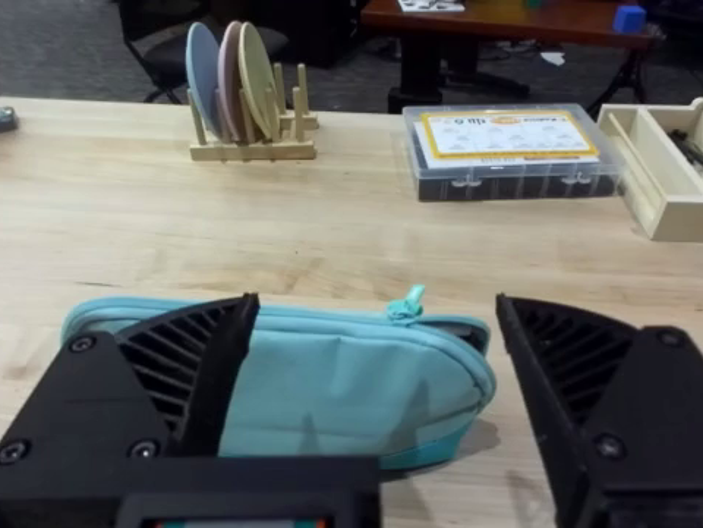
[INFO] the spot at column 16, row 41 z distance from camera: 354.7 cm.
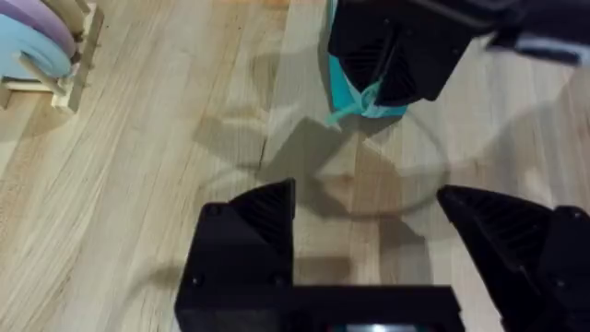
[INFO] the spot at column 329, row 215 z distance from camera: 30.6 cm.
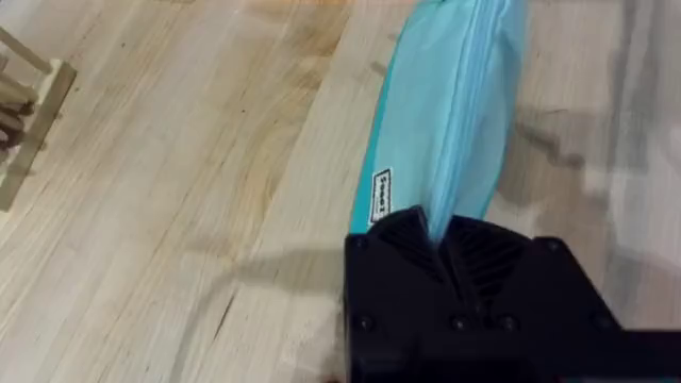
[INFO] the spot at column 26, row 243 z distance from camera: 28.2 cm.
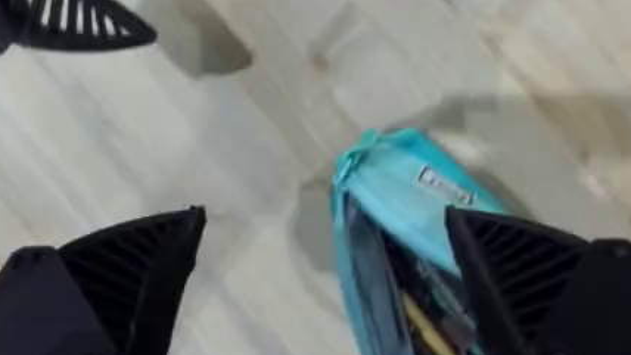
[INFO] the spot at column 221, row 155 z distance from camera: 37.6 cm.
